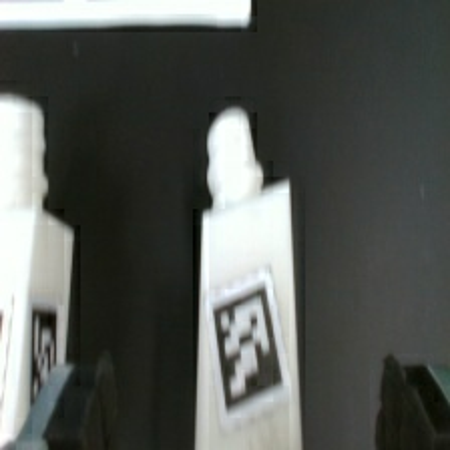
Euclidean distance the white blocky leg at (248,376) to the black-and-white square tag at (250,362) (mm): 3
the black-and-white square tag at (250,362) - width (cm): 2.4
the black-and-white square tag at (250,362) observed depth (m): 0.108
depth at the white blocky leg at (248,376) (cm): 10.7
